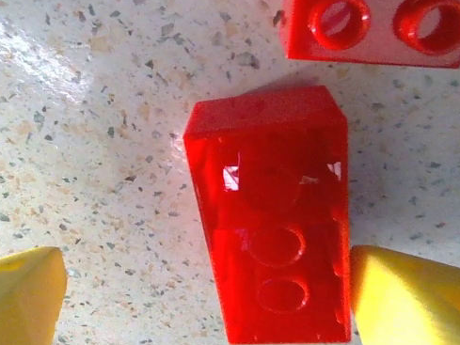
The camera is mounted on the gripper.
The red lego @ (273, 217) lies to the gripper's right.
